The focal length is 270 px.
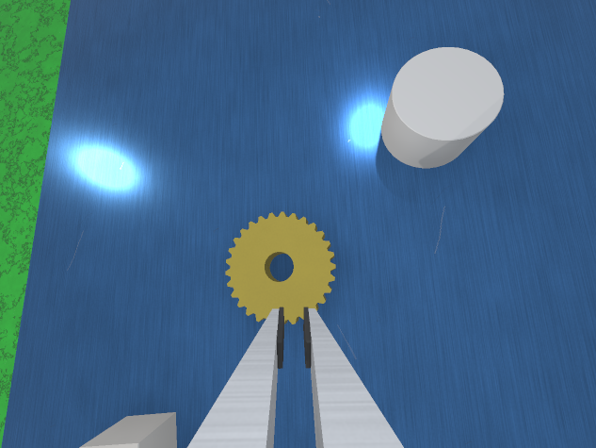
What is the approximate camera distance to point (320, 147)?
0.475ft

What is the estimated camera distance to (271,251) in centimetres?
12.7

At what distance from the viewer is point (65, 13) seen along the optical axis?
1.188 metres

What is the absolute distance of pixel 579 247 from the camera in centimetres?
11.9

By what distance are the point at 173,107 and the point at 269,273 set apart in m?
0.116

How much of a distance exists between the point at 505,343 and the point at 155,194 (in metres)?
0.185

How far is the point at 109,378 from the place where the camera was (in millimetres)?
137

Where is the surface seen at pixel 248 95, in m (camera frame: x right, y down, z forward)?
(-0.029, -0.074, 0.157)

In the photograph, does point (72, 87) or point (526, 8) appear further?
point (72, 87)

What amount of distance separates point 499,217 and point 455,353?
0.211 feet

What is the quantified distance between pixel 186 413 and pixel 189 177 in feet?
0.387

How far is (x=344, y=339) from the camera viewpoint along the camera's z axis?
12.5cm

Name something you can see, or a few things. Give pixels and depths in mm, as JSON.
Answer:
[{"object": "gear", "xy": [259, 260], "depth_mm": 127}, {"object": "cylinder", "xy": [440, 106], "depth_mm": 110}]

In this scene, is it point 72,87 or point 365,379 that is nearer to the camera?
point 365,379

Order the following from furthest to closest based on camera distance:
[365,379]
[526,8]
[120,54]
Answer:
[120,54]
[526,8]
[365,379]

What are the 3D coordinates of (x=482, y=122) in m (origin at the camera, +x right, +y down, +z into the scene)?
(0.072, -0.040, 0.107)

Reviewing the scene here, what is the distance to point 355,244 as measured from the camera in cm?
13.2

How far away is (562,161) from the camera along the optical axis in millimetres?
127
